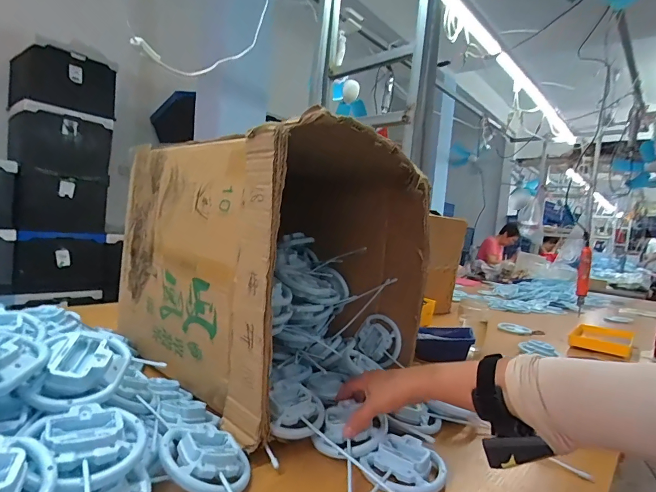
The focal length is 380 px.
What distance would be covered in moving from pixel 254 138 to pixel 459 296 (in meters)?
1.464

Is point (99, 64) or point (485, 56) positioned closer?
point (485, 56)

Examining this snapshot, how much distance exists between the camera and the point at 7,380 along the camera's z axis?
1.156 feet

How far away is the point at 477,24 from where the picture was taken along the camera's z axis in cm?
95.6

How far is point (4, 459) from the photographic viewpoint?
0.285 m

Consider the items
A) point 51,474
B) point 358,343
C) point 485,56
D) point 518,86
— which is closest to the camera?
point 51,474

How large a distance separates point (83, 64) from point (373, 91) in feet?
6.565

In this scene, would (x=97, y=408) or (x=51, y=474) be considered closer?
(x=51, y=474)

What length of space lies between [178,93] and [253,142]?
2.426 m

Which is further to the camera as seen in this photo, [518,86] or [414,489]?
[518,86]

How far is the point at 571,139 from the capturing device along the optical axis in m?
2.097

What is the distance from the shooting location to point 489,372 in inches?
16.87

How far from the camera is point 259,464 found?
46.2 cm

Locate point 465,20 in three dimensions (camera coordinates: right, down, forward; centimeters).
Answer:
(34.1, -55.7, 94.8)

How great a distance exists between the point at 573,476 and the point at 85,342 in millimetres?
623

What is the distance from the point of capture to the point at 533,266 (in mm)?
2314

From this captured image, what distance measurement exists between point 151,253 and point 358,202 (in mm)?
405

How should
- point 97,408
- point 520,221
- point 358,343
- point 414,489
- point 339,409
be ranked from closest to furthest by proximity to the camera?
point 97,408
point 414,489
point 339,409
point 358,343
point 520,221

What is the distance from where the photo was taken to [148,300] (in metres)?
0.687

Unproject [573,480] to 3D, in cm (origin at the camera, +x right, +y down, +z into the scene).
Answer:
(31.6, 30.3, 49.4)

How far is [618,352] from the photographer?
1.020 meters

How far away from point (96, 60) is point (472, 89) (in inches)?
86.70

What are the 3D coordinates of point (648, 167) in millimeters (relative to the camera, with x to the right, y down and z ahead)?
(1746, -428, 2089)
